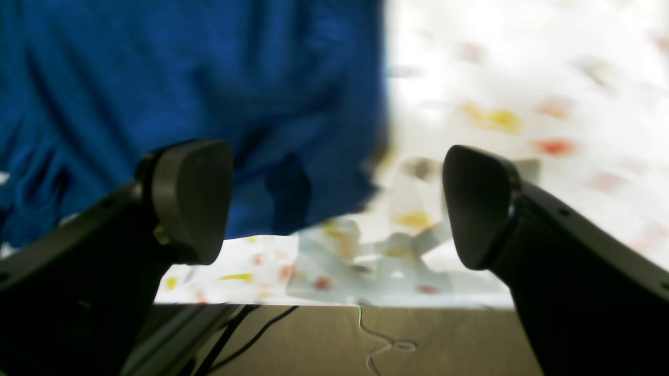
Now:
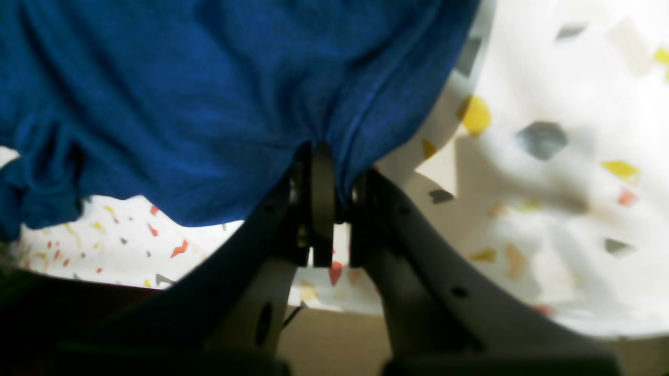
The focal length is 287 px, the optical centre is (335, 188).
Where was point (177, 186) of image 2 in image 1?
hidden
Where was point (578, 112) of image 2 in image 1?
[439, 151]
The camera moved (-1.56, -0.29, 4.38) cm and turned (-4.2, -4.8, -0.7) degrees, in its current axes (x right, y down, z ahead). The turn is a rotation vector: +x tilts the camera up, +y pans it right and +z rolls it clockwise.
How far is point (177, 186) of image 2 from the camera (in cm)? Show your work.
Same point in image 1: hidden, so can't triangulate
Estimated depth ≈ 16.4 cm
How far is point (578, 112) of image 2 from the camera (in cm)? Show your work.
Same point in image 1: (439, 151)
Lens distortion: small
With the camera's turn undone = (439, 151) rotated by (4.2, 4.8, 0.7) degrees = (469, 129)
Disparity in x = 469 - 578 = -109 px
Pixels from centre = 469 - 335 = 134 px
Depth = (focal length × move right - pixels from centre × move ahead) / disparity = (287 × (-1.56) - 134 × 4.38) / (-109) = (-447.72 - 586.92) / (-109) = -1034.64 / (-109) = 9.5 cm
